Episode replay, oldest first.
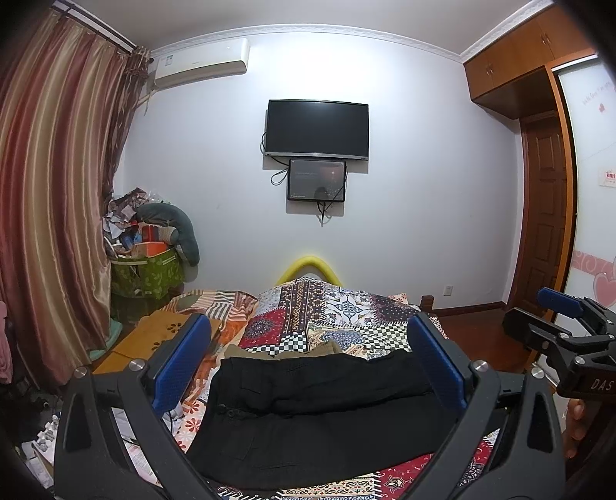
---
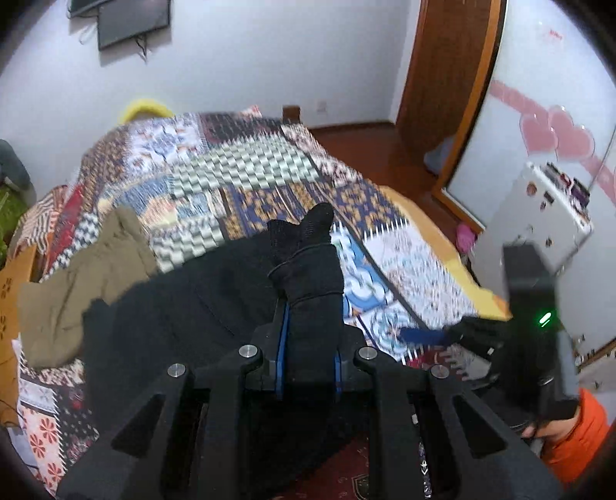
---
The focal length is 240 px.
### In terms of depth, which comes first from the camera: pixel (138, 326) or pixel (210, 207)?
pixel (138, 326)

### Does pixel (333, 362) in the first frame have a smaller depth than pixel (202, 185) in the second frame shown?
no

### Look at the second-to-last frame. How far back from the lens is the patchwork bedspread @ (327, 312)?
87 centimetres

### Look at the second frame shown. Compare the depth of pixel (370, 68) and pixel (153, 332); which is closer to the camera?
pixel (153, 332)

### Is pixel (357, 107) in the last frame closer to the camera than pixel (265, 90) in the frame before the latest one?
no

